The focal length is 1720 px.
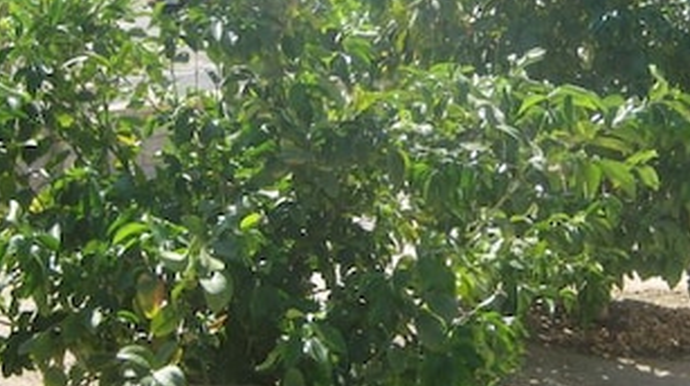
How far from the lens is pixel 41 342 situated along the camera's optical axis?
14.4ft

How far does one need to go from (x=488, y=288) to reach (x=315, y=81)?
2.35ft

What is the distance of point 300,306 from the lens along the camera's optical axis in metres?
4.36

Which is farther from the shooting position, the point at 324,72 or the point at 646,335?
the point at 646,335

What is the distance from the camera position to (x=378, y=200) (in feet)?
15.3

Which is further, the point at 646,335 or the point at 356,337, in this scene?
the point at 646,335

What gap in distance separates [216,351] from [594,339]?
3725 mm

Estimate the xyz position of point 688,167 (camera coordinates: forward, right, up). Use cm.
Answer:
(685, 138, 10)

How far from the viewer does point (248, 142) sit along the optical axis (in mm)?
4527

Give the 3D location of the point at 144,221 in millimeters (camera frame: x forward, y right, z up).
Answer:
(4153, -478, -67)

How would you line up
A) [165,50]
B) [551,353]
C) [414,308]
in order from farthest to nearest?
[551,353] > [165,50] > [414,308]

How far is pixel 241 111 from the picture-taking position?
187 inches

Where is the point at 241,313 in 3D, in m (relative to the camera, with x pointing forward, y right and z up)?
(4.46, -0.27, -0.31)

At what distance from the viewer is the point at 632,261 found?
7.01 metres

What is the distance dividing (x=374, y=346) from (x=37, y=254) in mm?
874

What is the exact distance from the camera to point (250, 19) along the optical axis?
4.82 m

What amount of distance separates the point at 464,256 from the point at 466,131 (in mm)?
356

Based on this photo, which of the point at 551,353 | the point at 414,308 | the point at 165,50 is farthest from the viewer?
the point at 551,353

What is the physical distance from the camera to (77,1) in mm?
4886

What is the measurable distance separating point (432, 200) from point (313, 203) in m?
0.42

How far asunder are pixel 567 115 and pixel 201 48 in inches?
46.9

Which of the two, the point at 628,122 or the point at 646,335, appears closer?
the point at 628,122

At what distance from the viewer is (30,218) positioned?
15.1 feet
